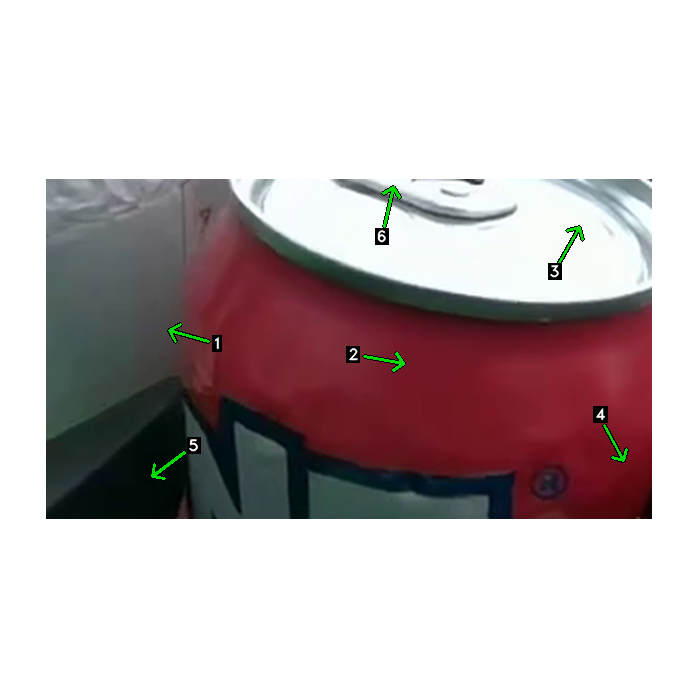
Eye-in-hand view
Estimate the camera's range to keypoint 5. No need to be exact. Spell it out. Nine centimetres.
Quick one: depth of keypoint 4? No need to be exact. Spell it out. Seven centimetres.
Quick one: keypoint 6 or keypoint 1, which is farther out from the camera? Keypoint 1.
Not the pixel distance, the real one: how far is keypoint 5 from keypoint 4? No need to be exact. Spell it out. Six centimetres.
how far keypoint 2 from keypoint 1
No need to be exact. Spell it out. Seven centimetres.
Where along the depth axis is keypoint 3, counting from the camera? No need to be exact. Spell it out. Eight centimetres.
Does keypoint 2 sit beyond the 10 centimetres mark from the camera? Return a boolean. False
